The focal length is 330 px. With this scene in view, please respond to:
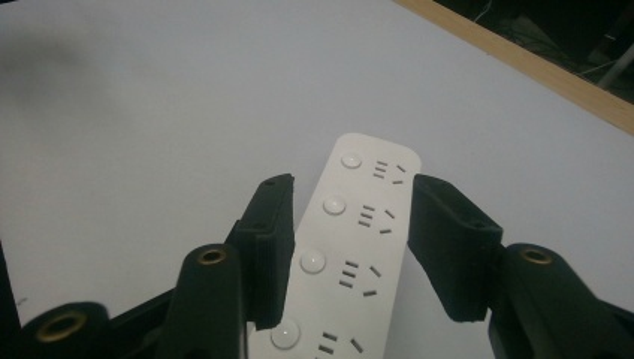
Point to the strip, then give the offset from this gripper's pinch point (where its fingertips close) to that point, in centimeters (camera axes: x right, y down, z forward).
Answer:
[352,247], offset (1.3, 3.5, 8.7)

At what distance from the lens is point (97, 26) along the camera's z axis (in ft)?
1.290

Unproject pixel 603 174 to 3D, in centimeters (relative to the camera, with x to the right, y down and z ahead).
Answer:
(27.0, -0.5, 30.4)

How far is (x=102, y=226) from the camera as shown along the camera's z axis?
0.231 metres

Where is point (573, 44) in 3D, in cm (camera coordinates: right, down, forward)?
(126.4, -66.5, 158.8)

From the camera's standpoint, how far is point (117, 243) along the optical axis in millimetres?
224

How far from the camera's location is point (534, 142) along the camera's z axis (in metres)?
0.323

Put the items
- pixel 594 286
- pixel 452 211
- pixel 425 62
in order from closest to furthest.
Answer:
pixel 452 211 < pixel 594 286 < pixel 425 62

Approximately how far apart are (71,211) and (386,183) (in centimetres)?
23.1

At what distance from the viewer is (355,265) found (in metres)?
0.194

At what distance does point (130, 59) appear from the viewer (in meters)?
0.357

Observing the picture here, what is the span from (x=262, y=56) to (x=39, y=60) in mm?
235

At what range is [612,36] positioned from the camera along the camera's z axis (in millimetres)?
1441

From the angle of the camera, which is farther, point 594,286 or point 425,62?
point 425,62

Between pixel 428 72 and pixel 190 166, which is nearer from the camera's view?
pixel 190 166

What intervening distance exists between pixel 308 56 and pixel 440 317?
309mm

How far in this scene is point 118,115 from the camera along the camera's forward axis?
0.986ft

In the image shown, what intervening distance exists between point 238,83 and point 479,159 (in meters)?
0.253
